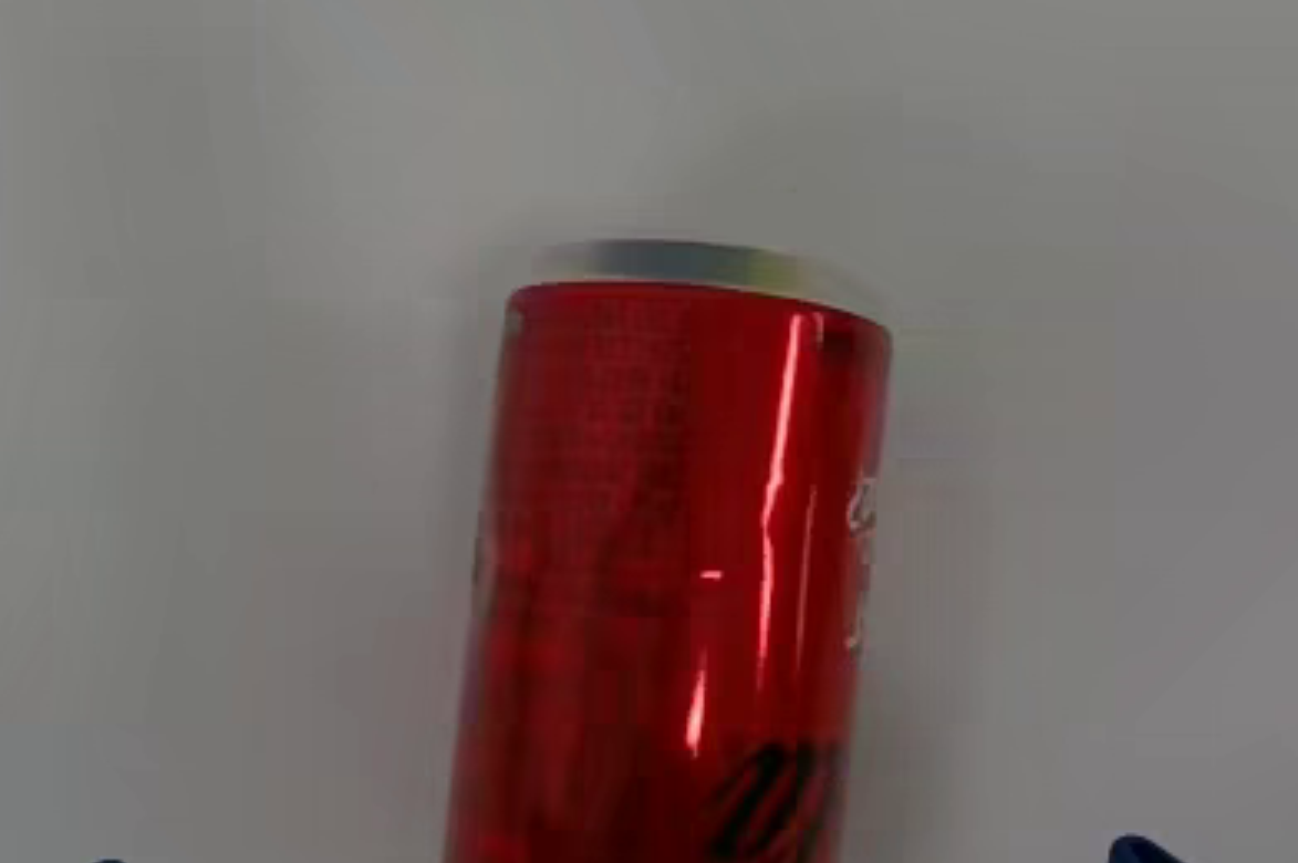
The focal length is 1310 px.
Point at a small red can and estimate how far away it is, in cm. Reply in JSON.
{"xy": [675, 678], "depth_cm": 15.3}
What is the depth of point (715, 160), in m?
0.202
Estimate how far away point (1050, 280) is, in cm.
20.3
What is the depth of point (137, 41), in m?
0.201
